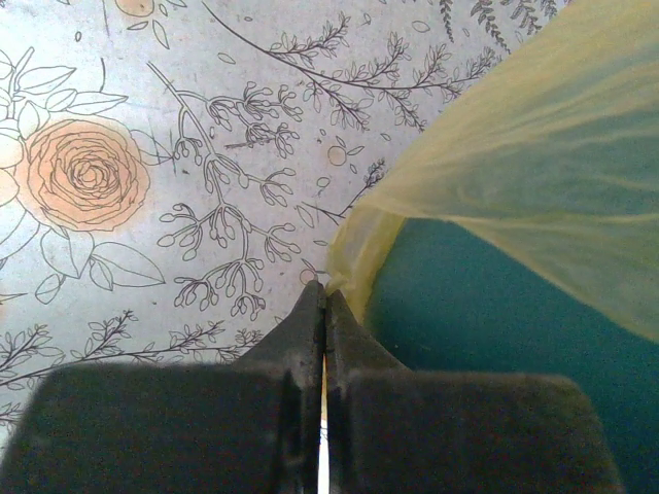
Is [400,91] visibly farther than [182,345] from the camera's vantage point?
Yes

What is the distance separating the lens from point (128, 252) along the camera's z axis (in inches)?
5.58

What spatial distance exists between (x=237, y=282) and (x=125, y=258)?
0.135 ft

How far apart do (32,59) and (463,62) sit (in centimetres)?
18.8

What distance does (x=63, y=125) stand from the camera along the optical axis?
0.437 feet

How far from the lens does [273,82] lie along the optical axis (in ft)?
0.54

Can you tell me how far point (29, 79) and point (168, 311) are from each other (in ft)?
0.29

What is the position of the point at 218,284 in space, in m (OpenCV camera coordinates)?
(-0.043, 0.012, 0.155)

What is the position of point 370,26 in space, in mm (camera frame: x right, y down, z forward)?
(19, -105, 183)

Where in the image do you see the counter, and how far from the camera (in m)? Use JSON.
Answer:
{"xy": [154, 124], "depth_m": 0.145}

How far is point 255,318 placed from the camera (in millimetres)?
162

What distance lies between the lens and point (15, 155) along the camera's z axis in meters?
0.13

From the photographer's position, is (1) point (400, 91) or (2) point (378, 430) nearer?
(2) point (378, 430)

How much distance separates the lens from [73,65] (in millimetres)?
135

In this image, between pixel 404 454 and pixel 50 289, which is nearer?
pixel 404 454

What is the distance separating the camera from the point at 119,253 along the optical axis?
0.14 metres

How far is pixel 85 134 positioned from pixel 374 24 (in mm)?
132

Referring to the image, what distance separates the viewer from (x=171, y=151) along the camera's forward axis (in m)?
0.15
